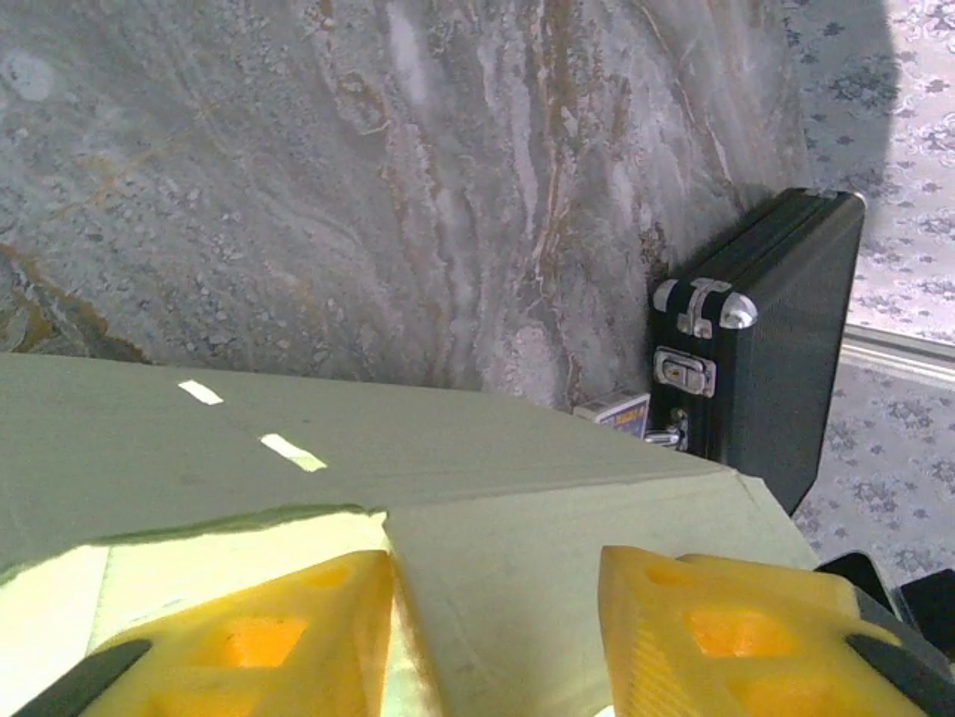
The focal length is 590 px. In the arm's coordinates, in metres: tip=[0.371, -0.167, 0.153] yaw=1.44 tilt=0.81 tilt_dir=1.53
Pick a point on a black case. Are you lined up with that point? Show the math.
Black case: at (776, 344)
Spot straight below the gripper: (465, 561)
Offset right in the picture ≈ 0.330 m
Offset up in the picture ≈ -0.065 m (as if seen from straight overhead; perspective puts the point's pixel above the landing spot)
Picture right, in the arm's axes = (cos(yaw), sin(yaw)) = (cos(1.44), sin(1.44)) = (0.130, 0.991)
Picture up, in the arm's axes = (-sin(yaw), cos(yaw)) = (-0.991, 0.130)
Move = offset right × picture right + offset up × picture up = 0.330 × (0.130, 0.991) + (-0.065) × (-0.991, 0.130) = (0.107, 0.319) m
Target = tip + move = (0.371, -0.167) + (0.107, 0.319) = (0.478, 0.152) m
Length of the move = √(0.107² + 0.319²) = 0.336 m
Lined up (within 0.02 m)? 0.336 ≥ 0.02, so no
